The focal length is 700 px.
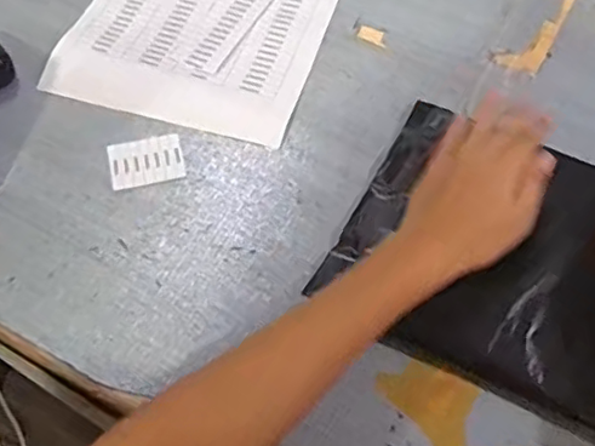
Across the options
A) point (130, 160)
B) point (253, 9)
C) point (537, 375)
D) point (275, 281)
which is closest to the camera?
point (537, 375)

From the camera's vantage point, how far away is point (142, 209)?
52.6 cm

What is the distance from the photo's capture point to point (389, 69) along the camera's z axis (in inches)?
23.49

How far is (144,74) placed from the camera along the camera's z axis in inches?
23.05

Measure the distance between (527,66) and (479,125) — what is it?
126mm

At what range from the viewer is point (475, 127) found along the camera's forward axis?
50.7 centimetres

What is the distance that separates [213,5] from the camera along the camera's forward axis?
0.64m

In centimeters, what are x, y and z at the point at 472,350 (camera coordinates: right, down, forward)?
(11.3, 8.3, 45.4)

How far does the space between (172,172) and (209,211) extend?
4.7cm

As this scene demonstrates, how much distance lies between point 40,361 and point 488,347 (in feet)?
0.96

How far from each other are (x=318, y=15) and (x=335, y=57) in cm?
5.4

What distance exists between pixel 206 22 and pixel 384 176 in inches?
8.88

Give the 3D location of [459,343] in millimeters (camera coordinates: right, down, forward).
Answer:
(105, 78, 457)

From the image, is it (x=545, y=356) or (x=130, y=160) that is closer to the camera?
(x=545, y=356)

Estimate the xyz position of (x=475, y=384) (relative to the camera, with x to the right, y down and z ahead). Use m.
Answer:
(0.114, 0.103, 0.449)

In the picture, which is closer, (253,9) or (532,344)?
(532,344)

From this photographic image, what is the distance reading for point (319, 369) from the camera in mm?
375

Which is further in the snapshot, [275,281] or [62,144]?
[62,144]

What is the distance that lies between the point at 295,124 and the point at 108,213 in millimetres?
161

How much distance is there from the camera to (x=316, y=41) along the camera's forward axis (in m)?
0.61

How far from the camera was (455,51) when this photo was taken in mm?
605

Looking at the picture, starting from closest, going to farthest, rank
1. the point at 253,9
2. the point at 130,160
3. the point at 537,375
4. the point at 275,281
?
the point at 537,375 → the point at 275,281 → the point at 130,160 → the point at 253,9

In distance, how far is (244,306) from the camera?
18.97 inches
